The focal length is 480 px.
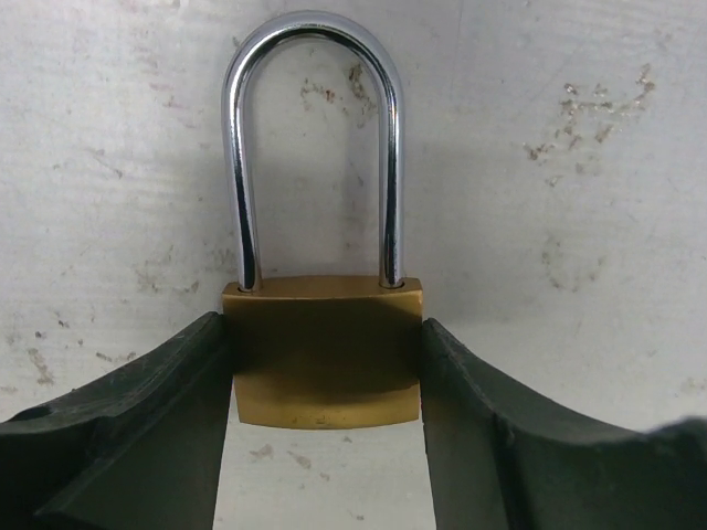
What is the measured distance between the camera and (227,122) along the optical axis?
4.83 inches

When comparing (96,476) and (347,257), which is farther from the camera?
(347,257)

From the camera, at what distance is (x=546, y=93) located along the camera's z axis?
0.430 feet

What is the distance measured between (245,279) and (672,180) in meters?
0.133

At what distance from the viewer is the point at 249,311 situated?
0.433ft

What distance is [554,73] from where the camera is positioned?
129mm

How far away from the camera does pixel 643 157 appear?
0.143 metres

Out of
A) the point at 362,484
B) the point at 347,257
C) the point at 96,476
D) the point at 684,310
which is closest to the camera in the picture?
the point at 96,476

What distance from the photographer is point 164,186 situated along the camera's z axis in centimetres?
13.1

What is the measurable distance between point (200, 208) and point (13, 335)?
7.7cm

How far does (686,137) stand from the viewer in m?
0.142

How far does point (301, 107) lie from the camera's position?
0.413ft

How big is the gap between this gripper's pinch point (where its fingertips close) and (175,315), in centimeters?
4.8

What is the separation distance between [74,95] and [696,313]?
0.693 feet

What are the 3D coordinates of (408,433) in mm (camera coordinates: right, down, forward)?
(21, 66, 188)

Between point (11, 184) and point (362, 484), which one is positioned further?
point (362, 484)

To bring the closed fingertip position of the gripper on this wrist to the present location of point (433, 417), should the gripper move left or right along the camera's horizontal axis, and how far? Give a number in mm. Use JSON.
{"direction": "right", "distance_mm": 28}

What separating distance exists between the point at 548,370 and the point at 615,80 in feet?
0.335

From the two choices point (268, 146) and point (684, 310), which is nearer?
point (268, 146)

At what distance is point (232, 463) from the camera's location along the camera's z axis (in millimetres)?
186

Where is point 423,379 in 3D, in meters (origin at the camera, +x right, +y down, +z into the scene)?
(0.019, 0.031, 0.128)

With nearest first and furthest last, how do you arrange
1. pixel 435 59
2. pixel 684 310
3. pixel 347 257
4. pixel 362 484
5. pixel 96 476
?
pixel 96 476
pixel 435 59
pixel 347 257
pixel 684 310
pixel 362 484

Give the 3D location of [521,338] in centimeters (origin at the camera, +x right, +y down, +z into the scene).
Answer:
(6.0, 2.6, 17.1)

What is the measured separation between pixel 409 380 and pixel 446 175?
6.1cm

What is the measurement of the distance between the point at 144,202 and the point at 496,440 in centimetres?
11.1

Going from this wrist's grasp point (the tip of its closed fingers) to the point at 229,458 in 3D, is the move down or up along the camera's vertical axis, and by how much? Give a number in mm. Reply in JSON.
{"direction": "down", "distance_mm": 57}

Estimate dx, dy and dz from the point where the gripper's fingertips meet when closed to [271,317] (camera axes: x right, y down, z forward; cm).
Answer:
(-1.4, -0.4, -1.7)
